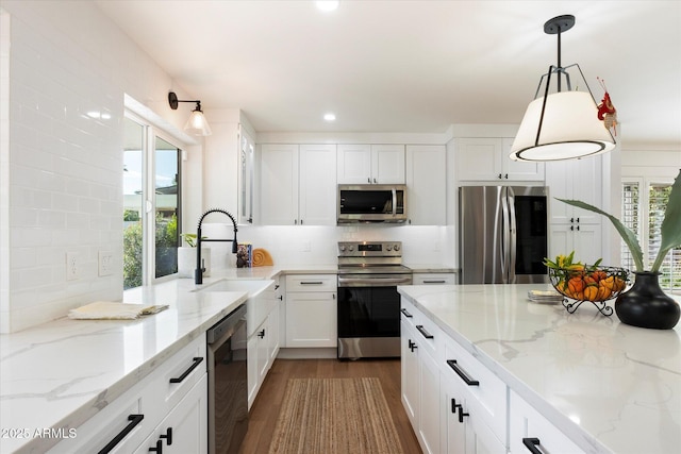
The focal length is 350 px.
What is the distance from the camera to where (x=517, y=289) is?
6.99ft

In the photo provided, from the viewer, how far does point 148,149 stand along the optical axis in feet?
8.35

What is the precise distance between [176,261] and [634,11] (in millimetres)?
3387

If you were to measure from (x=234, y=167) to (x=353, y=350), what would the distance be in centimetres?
210

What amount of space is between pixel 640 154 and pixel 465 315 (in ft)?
15.5

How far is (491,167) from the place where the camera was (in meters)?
3.69

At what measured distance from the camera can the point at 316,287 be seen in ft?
11.8

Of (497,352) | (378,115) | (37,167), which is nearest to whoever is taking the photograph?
(497,352)

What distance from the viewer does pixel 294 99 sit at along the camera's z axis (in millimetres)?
2975

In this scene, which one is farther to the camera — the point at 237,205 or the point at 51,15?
the point at 237,205

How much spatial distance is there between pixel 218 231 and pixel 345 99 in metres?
1.69

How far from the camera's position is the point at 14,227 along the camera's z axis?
1255mm

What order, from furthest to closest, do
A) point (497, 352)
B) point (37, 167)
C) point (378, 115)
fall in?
point (378, 115)
point (37, 167)
point (497, 352)

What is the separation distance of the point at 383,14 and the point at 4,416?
2.03 metres

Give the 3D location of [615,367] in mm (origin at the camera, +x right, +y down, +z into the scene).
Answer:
(698, 357, 897)

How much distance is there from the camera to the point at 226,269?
11.7 ft

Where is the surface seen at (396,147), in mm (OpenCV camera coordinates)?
(621, -888, 3932)

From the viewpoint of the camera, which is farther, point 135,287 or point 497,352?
point 135,287

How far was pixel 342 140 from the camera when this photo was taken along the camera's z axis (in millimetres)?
3910

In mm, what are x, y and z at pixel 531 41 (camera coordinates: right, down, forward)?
(1116, -1082, 2064)

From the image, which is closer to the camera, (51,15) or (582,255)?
(51,15)

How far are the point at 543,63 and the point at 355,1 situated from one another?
4.59 ft

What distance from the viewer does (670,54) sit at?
226 centimetres
